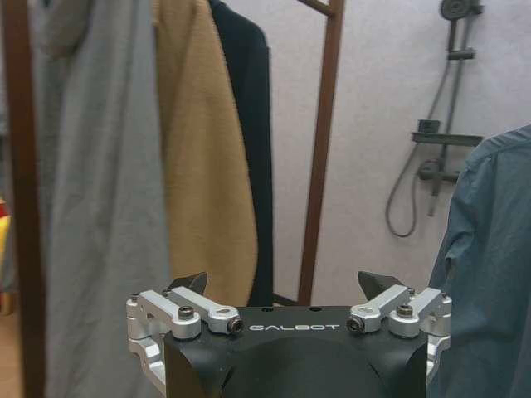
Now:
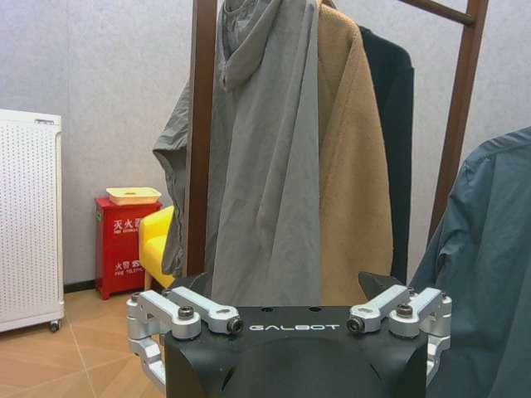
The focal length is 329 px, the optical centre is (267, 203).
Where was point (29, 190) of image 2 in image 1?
out of view
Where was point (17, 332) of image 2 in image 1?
out of view
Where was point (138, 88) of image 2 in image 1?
hidden
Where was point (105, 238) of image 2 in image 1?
hidden
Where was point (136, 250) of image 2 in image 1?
hidden
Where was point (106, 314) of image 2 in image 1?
hidden
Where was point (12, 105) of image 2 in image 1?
out of view
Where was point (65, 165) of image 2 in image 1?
out of view
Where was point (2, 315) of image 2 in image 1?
out of view
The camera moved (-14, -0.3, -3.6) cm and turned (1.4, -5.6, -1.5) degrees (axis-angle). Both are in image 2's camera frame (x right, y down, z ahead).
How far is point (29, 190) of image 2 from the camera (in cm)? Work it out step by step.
Same point in image 1: out of view, so can't triangulate
Depth by eye ≈ 145.6 cm
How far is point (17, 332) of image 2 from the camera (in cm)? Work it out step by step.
Same point in image 1: out of view, so can't triangulate
Depth by eye ≈ 157.8 cm
